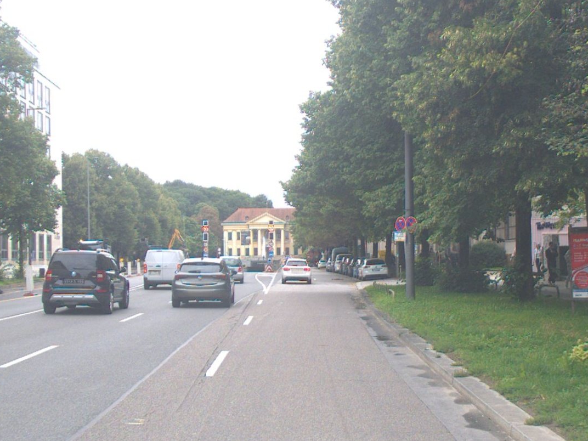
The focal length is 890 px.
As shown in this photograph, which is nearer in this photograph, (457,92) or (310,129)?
(457,92)

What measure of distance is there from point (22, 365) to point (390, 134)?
64.4ft

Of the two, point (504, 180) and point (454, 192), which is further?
point (454, 192)

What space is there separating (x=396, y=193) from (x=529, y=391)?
64.1 ft

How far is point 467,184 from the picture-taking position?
17850 millimetres

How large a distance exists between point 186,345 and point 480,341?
17.0 ft

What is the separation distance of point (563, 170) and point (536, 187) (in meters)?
0.65

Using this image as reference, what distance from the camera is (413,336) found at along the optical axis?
16.1m

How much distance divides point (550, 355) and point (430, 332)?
4.50m

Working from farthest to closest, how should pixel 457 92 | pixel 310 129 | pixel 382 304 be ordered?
pixel 310 129 > pixel 382 304 > pixel 457 92

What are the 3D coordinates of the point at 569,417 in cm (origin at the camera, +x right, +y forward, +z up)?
(234, 743, -159)

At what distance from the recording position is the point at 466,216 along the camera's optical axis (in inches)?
784

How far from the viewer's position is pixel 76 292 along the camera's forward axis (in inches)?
885

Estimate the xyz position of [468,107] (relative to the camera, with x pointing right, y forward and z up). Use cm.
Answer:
(314, 1594, 194)

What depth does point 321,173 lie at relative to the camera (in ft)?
108

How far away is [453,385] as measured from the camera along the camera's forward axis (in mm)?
10613

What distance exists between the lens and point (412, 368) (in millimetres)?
12201

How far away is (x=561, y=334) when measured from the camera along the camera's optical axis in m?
13.8

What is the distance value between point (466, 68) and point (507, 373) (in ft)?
20.3

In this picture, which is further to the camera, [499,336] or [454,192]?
[454,192]

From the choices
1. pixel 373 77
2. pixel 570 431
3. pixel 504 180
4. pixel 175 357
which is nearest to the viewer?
pixel 570 431

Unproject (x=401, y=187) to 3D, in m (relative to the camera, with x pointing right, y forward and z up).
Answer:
(3.45, 28.40, 1.00)

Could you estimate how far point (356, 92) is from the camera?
24.4 metres
